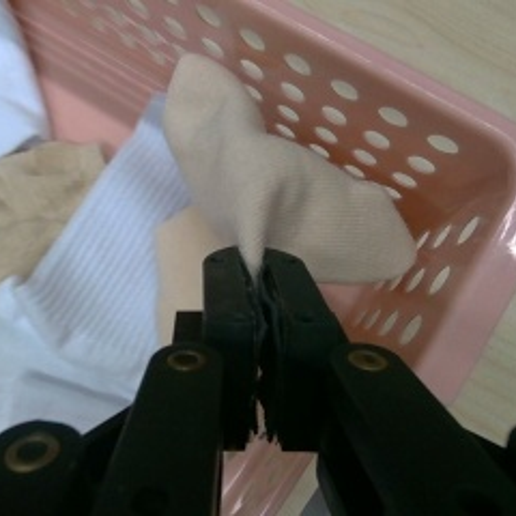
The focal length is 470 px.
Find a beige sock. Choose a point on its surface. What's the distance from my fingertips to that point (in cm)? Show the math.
Where the fingertips would meet: at (244, 284), depth ~ 11.2 cm
Beige sock: at (276, 198), depth ~ 11.8 cm
Ahead = object depth - fingertip depth = 11.8 - 11.2 = 0.6 cm
Right of the fingertips ~ 0.8 cm
Down from the fingertips ~ -2.1 cm
Total distance = sqrt(ahead**2 + right**2 + down**2) = sqrt(0.6**2 + 0.8**2 + (-2.1)**2) = 2.3 cm
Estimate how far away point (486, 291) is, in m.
0.106
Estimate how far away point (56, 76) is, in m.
0.211
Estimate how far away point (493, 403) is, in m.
0.181
